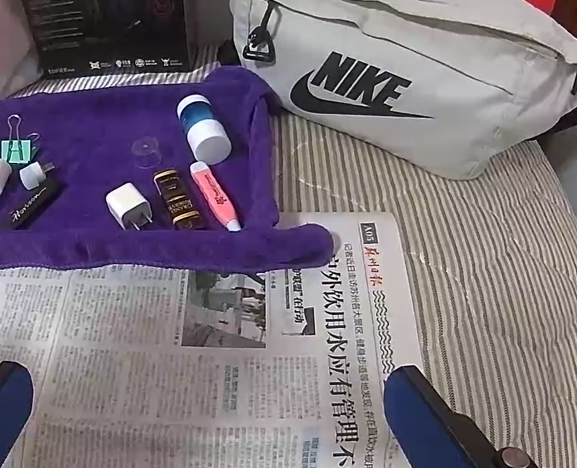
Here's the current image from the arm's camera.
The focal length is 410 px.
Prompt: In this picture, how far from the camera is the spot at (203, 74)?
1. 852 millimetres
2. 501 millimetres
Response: 2

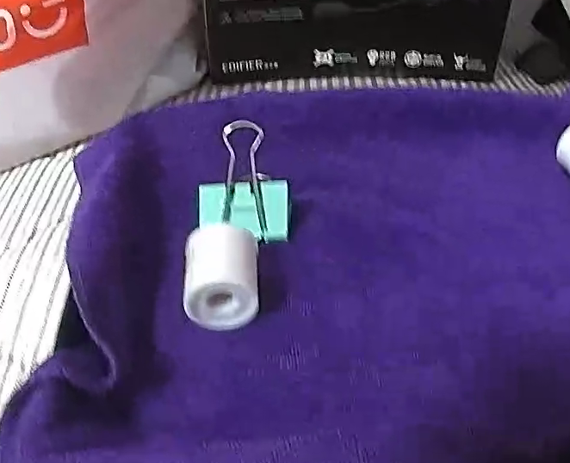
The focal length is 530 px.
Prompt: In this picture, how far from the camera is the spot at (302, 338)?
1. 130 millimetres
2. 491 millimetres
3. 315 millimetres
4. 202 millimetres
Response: 4

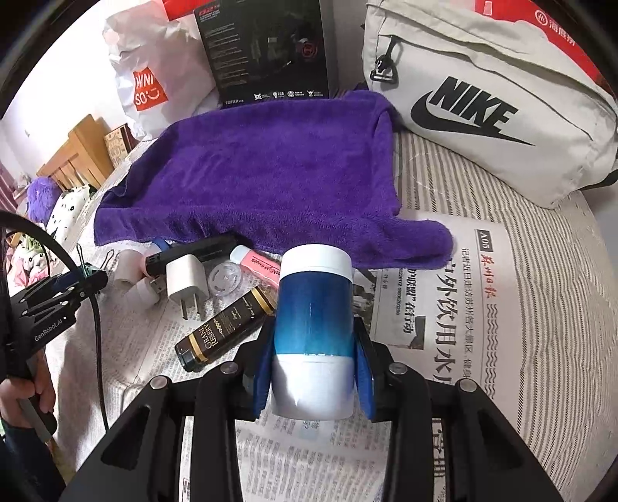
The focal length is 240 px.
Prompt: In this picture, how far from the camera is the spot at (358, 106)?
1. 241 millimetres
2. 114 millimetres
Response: 1

